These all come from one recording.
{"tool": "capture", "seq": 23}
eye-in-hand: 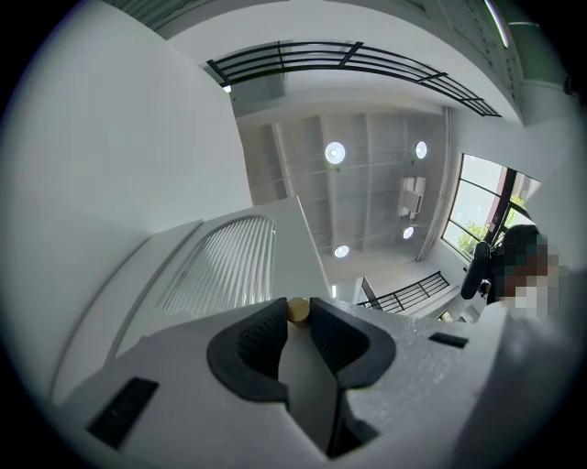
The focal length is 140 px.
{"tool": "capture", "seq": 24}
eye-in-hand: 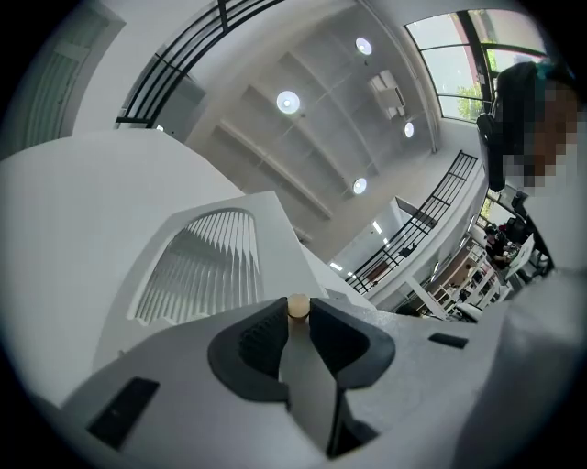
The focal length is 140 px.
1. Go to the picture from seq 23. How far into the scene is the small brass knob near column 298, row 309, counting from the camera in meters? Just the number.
0.11
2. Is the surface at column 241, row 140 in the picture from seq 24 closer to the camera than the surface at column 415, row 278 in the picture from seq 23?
yep
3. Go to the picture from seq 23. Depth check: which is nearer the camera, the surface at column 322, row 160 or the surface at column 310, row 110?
surface at column 310, row 110
